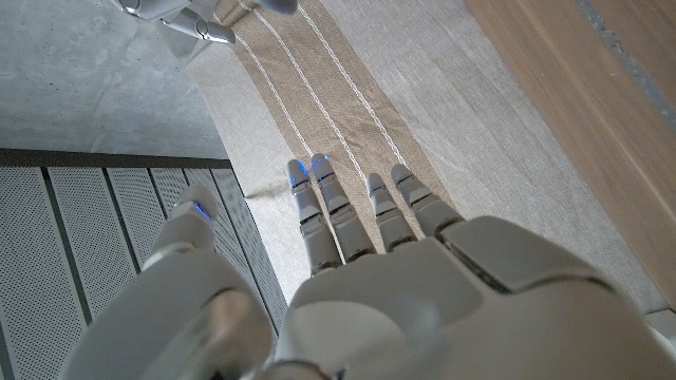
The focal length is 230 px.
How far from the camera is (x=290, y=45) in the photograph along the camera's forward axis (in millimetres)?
749

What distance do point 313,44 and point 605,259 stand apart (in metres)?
0.838

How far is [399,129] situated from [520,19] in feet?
0.930

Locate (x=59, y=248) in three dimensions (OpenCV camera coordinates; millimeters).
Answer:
(-1094, 194, 941)

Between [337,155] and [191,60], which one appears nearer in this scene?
[337,155]

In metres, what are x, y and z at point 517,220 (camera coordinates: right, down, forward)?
(0.403, 0.049, 0.515)

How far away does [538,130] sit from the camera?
1.618ft

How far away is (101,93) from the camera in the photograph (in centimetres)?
95.8

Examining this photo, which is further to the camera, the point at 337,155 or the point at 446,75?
the point at 337,155

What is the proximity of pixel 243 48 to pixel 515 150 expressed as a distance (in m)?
0.886

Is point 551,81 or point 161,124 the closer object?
point 551,81

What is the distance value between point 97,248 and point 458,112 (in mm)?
1467

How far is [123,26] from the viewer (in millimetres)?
806

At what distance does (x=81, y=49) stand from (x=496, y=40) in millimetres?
1247

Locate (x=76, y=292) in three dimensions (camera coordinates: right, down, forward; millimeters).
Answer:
(-1005, 350, 922)

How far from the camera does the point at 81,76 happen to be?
86.9 centimetres

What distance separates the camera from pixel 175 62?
3.327 ft

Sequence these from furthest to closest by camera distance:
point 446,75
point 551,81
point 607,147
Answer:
point 446,75 > point 551,81 > point 607,147

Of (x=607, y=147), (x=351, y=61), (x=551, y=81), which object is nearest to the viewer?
(x=607, y=147)

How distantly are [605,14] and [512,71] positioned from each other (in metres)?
0.278

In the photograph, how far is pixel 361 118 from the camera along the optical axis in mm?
658

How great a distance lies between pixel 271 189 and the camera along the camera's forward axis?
2.644 ft

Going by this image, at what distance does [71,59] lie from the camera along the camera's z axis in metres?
0.806
